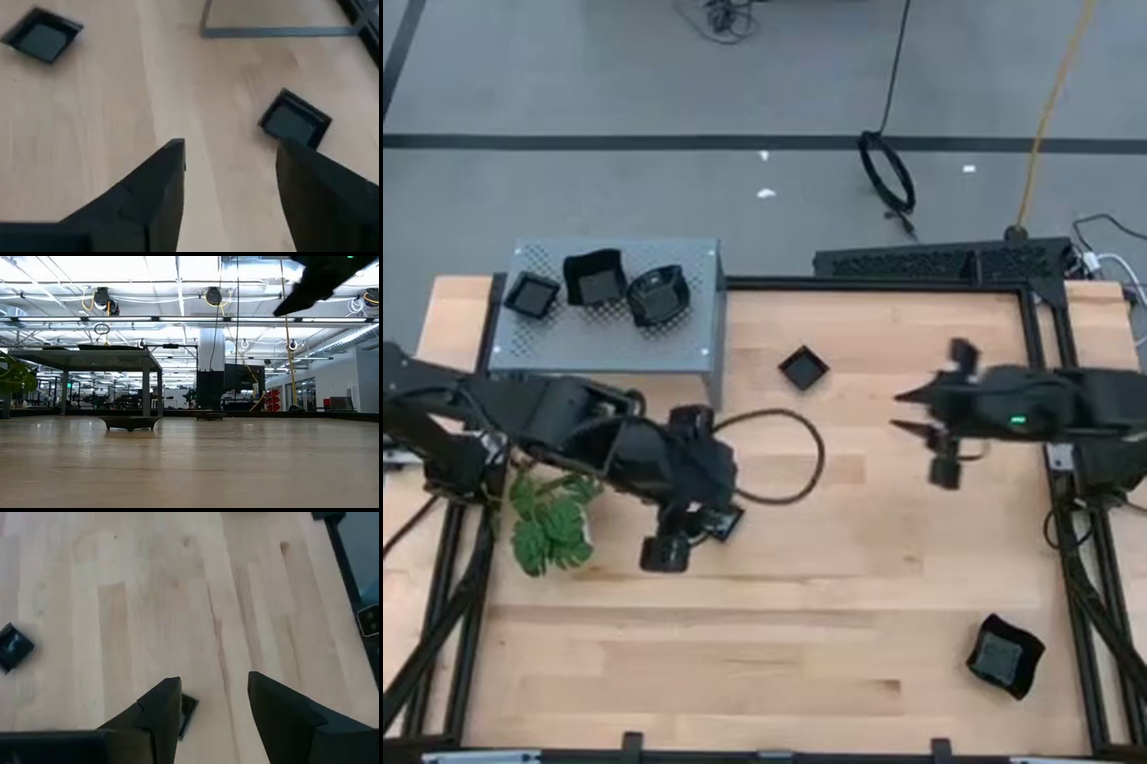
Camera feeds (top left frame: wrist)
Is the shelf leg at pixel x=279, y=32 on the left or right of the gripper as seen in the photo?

Confirmed: right.

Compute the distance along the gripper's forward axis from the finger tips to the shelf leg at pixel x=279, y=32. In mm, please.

Close to 360 mm.

